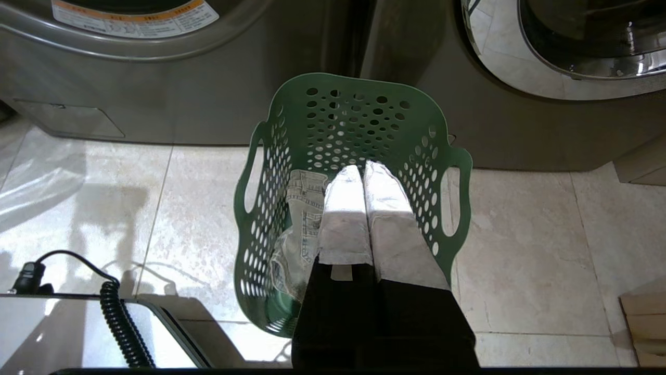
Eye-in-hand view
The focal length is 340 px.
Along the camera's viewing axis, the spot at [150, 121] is 684 mm out.
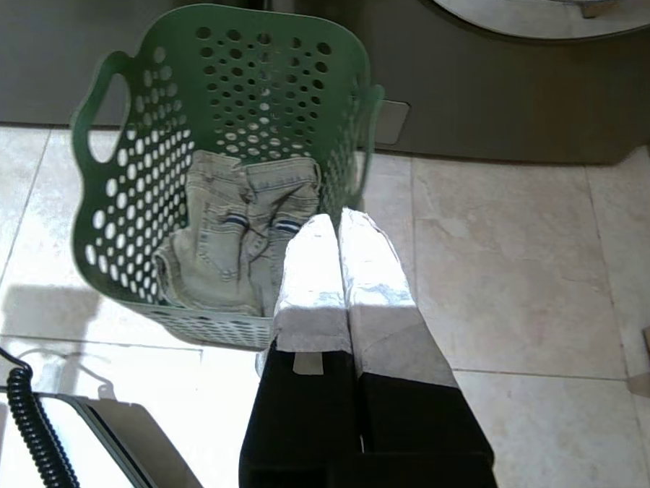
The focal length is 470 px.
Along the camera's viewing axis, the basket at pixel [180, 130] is 673 mm out.
